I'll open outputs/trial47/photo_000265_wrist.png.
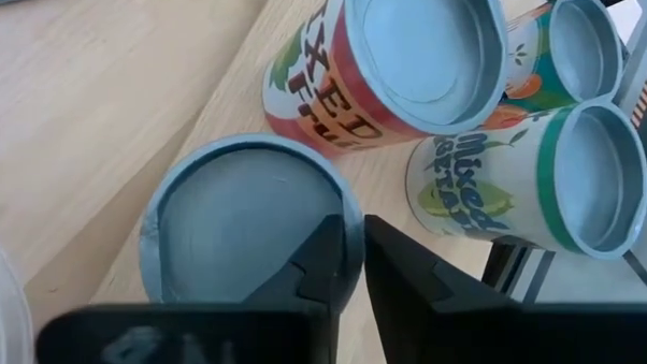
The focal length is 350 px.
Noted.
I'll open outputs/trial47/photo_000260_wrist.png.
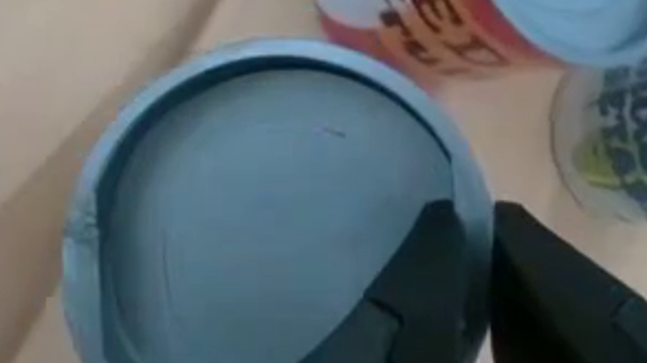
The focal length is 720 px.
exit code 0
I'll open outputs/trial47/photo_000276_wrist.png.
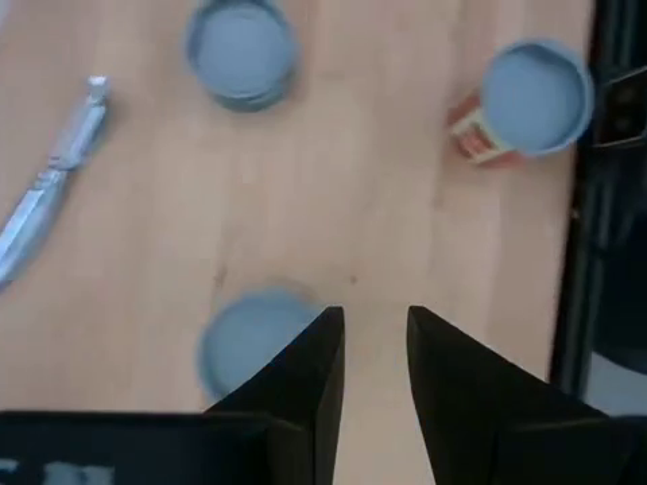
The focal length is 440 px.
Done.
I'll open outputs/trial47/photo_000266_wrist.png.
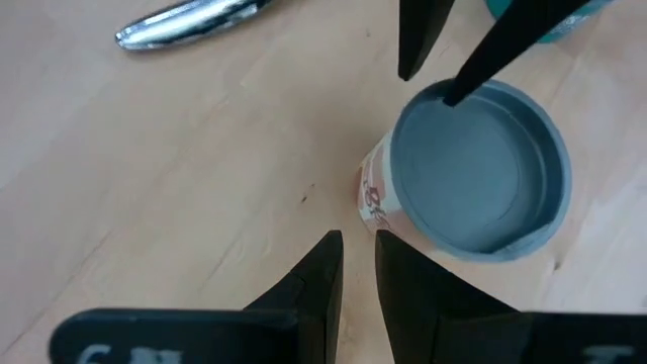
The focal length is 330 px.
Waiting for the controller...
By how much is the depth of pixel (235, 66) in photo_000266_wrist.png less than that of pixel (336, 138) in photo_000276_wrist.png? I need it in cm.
13.0
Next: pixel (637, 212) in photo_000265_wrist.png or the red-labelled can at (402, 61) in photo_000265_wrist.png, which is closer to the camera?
red-labelled can at (402, 61) in photo_000265_wrist.png
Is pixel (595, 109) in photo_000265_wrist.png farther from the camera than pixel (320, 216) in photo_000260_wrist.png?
Yes
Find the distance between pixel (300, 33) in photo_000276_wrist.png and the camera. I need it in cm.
28.9
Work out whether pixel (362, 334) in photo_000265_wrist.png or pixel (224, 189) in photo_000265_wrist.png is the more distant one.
pixel (362, 334) in photo_000265_wrist.png
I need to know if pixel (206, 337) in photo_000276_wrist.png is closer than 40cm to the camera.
Yes
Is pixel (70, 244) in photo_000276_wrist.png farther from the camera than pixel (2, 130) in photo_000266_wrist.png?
Yes
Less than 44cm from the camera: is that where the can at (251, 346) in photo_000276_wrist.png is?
Yes
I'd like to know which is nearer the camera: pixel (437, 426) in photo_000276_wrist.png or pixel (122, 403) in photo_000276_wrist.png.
pixel (437, 426) in photo_000276_wrist.png
